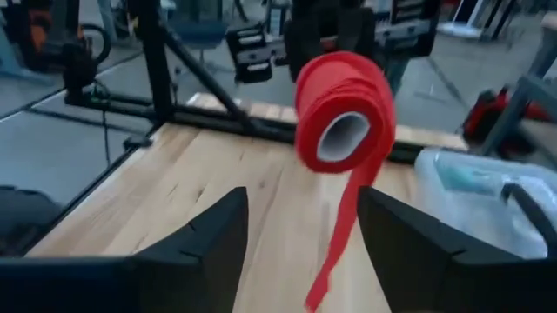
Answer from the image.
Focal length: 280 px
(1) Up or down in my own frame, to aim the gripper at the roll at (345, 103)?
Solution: up
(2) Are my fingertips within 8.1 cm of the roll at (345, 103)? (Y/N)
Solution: Y
